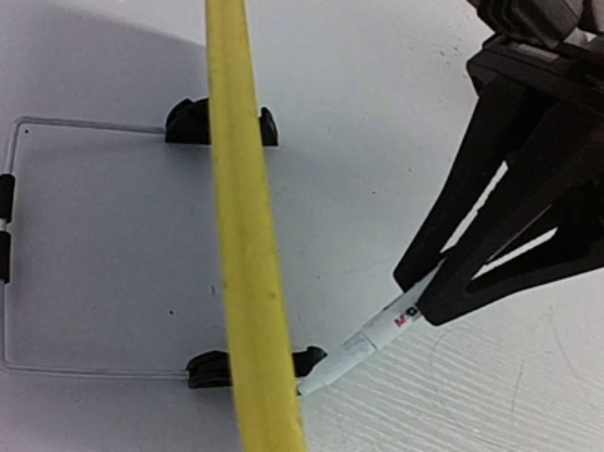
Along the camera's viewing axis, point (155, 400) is 23.8 cm out.
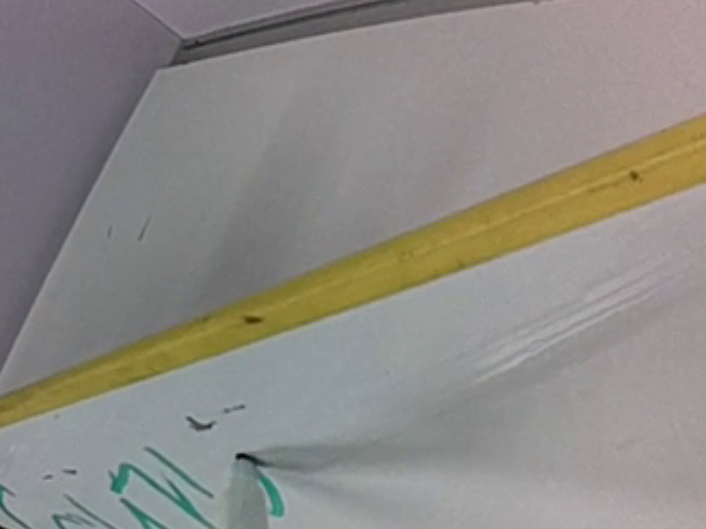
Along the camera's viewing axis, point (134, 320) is 56.7 cm out.
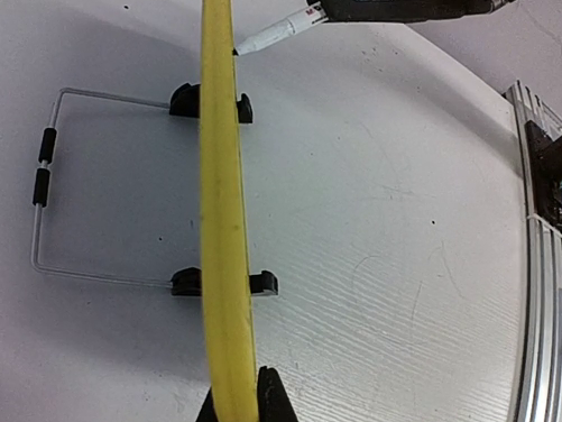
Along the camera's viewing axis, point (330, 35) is 46.2 cm out.
